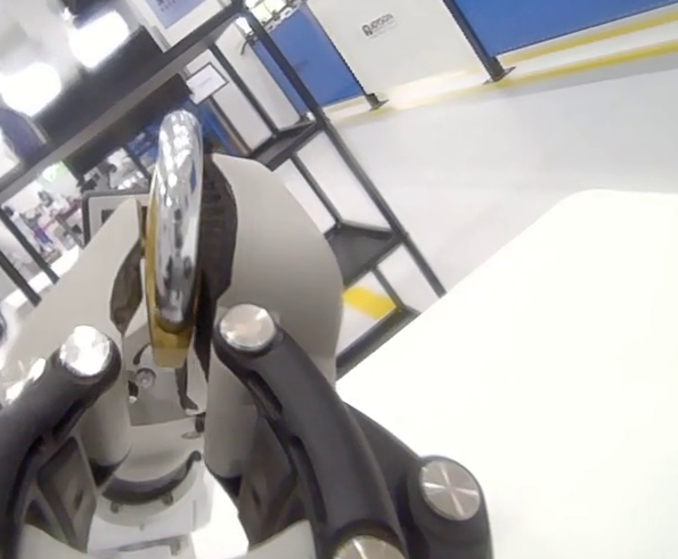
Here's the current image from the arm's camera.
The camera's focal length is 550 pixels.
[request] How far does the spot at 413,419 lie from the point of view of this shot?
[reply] About 55 cm.
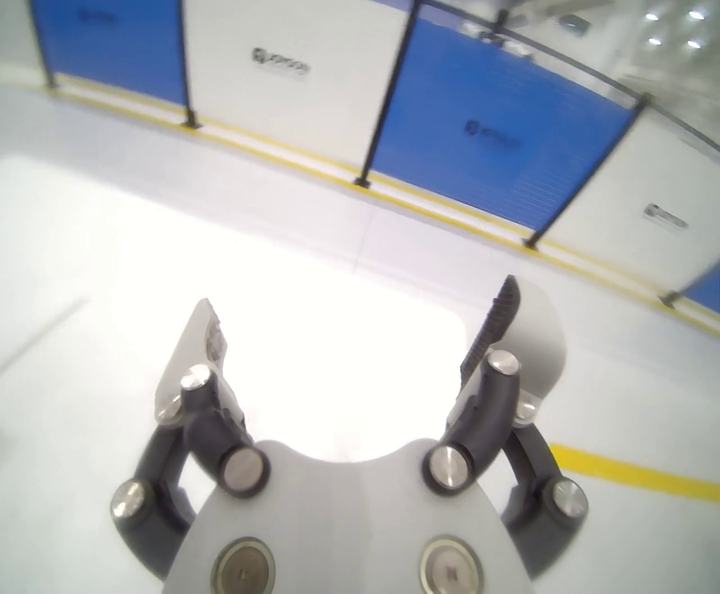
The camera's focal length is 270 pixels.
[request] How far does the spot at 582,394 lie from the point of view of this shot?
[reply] About 127 cm.
